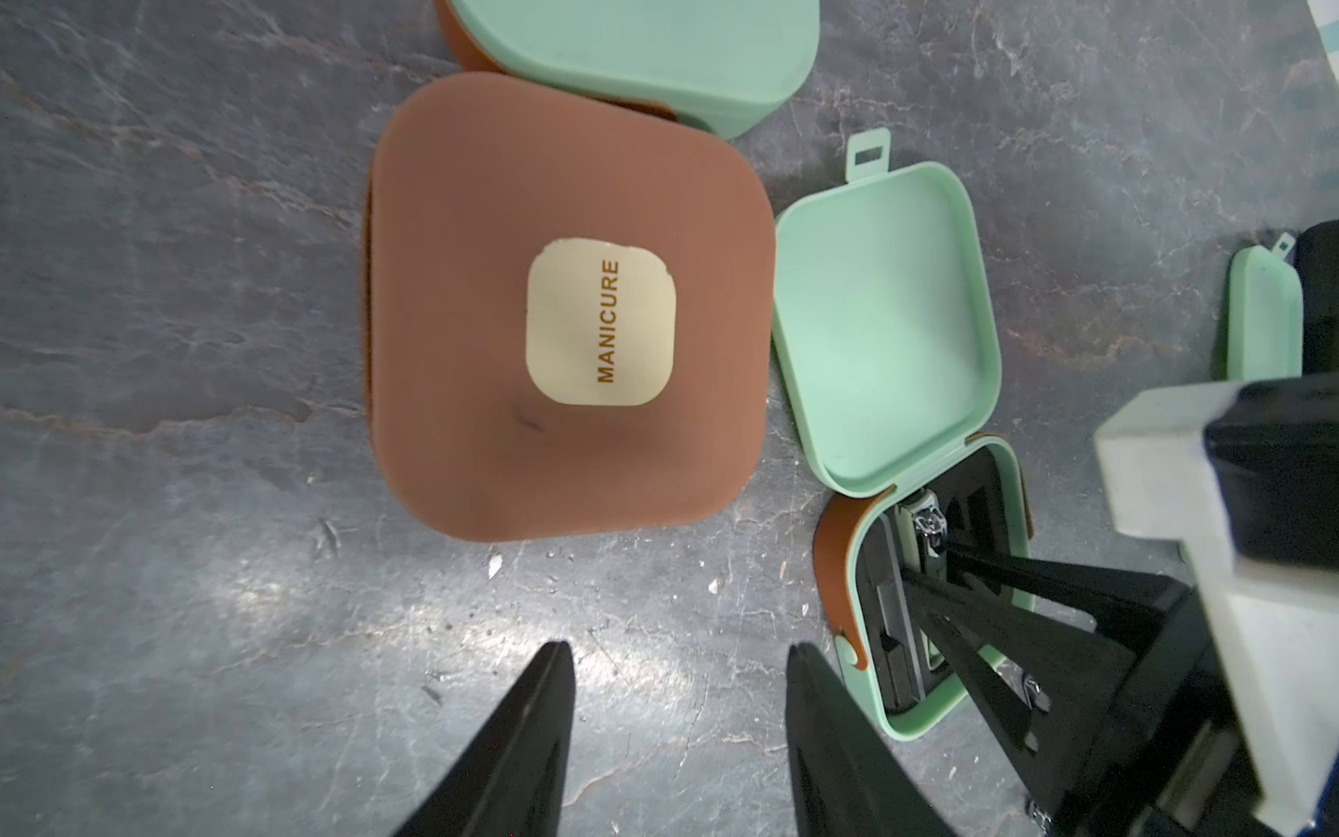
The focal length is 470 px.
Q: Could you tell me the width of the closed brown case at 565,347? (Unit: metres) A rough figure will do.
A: around 0.10 m
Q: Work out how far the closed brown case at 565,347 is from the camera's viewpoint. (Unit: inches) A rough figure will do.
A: around 5 in
